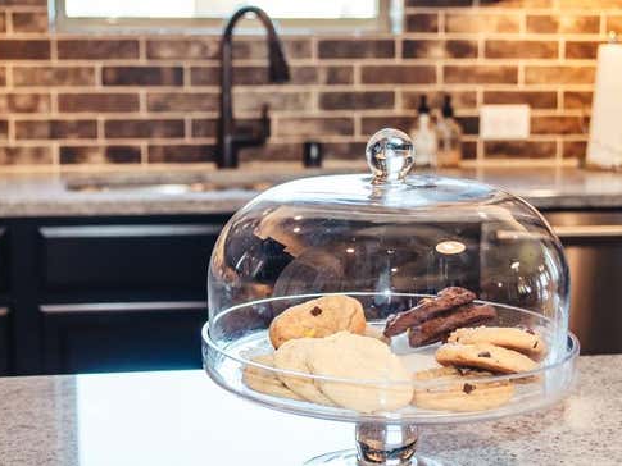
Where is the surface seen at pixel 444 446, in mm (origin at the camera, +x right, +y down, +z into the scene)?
(135, 216, 1217)

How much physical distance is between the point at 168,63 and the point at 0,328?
38.8 inches

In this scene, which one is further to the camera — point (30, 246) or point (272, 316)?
point (30, 246)

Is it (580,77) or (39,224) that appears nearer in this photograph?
(39,224)

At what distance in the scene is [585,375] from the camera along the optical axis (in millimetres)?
1483

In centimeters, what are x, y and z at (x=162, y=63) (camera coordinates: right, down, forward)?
(-41, -47, 331)

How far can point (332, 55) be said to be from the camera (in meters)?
3.38

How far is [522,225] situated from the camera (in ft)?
4.07

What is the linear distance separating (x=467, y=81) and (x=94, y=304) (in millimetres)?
1333

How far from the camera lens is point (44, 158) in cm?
330

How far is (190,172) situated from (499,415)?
95.0 inches

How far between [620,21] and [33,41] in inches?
65.3

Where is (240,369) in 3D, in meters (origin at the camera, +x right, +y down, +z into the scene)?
(-0.06, 0.12, 1.05)

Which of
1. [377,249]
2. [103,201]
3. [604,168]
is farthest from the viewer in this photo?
[604,168]

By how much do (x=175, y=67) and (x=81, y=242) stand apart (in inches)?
31.9

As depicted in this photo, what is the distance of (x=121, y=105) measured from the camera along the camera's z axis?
130 inches

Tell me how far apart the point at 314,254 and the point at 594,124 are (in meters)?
2.25

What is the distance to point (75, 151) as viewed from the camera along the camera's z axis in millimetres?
3311

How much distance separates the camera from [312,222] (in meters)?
1.22

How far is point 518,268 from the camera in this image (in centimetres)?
125

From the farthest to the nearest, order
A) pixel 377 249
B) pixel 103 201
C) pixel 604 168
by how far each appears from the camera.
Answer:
1. pixel 604 168
2. pixel 103 201
3. pixel 377 249

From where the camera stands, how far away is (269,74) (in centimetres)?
323

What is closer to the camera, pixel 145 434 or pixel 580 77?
pixel 145 434
